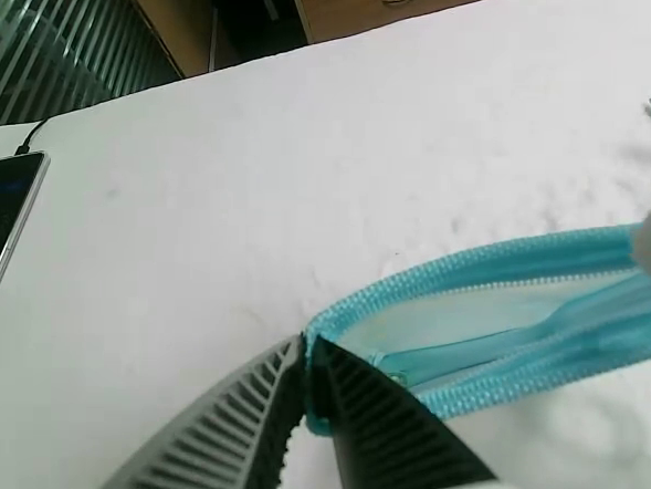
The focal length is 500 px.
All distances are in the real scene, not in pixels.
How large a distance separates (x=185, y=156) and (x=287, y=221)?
0.145 meters

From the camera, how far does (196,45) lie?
143.7cm

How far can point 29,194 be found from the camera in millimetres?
517

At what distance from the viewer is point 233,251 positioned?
0.412 metres

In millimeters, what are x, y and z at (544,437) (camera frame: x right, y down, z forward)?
(124, 109, 289)

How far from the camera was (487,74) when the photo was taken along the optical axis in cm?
44.0

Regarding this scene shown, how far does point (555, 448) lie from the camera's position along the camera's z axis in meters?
0.285

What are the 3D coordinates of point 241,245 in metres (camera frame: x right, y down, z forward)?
(-0.069, 0.000, 0.413)

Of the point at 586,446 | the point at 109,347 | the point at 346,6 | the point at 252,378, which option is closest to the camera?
the point at 252,378

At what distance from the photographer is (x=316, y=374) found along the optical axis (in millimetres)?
124

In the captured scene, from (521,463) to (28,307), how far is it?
0.401 meters

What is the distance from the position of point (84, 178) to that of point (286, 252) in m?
0.249

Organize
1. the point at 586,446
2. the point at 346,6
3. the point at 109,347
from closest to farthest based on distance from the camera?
the point at 586,446 → the point at 109,347 → the point at 346,6

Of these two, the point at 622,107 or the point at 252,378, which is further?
the point at 622,107

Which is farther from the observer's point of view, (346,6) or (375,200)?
(346,6)

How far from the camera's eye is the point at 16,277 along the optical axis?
45.8cm

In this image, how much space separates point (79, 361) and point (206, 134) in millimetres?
236

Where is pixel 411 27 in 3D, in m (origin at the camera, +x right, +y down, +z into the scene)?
(0.086, -0.216, 0.500)

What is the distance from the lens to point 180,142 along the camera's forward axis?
19.66 inches

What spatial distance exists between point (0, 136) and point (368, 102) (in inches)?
17.74

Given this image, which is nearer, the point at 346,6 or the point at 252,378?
the point at 252,378

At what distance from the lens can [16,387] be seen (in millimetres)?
394

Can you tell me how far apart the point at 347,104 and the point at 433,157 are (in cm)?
10.7
